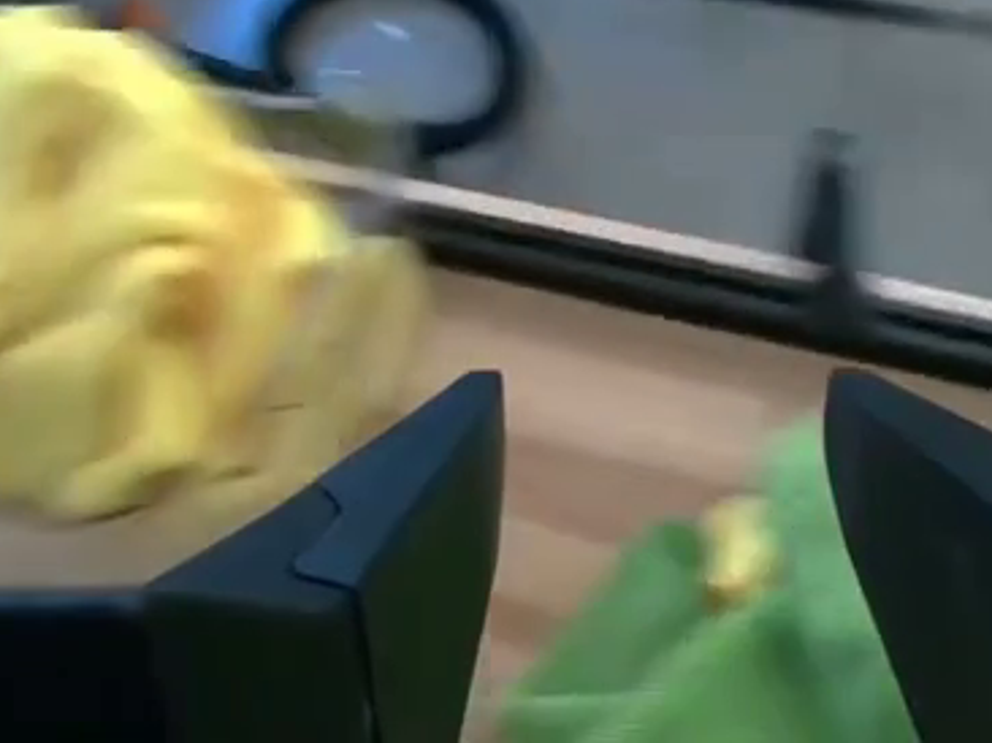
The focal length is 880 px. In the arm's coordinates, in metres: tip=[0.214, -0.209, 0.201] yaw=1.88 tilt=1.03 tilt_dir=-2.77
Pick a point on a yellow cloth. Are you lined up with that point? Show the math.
Yellow cloth: pixel (20, 250)
Where the gripper would land if it went straight down: (687, 688)
Offset right in the image ≈ -0.203 m
Offset up in the image ≈ 0.117 m
Image right, in the arm's axes = (cos(yaw), sin(yaw)) = (cos(1.88), sin(1.88)) = (-0.304, 0.953)
Image up, in the arm's axes = (-sin(yaw), cos(yaw)) = (-0.953, -0.304)
Move = offset right × image right + offset up × image up = -0.203 × (-0.304, 0.953) + 0.117 × (-0.953, -0.304) = (-0.050, -0.229) m
New position = tip + move = (0.214, -0.209) + (-0.050, -0.229) = (0.164, -0.438) m
Length of the move = √((-0.050)² + (-0.229)²) = 0.234 m
Lined up (within 0.02 m)? 0.234 ≥ 0.02, so no
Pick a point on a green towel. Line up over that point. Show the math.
Green towel: pixel (659, 673)
Where the gripper would land if it went straight down: (687, 688)
Offset right in the image ≈ -0.008 m
Offset up in the image ≈ 0.006 m
Image right, in the arm's axes = (cos(yaw), sin(yaw)) = (cos(1.88), sin(1.88)) = (-0.304, 0.953)
Image up, in the arm's axes = (-sin(yaw), cos(yaw)) = (-0.953, -0.304)
Move = offset right × image right + offset up × image up = -0.008 × (-0.304, 0.953) + 0.006 × (-0.953, -0.304) = (-0.003, -0.009) m
New position = tip + move = (0.214, -0.209) + (-0.003, -0.009) = (0.211, -0.218) m
Length of the move = √((-0.003)² + (-0.009)²) = 0.009 m
Already lined up (within 0.02 m)? 0.009 < 0.02, so yes
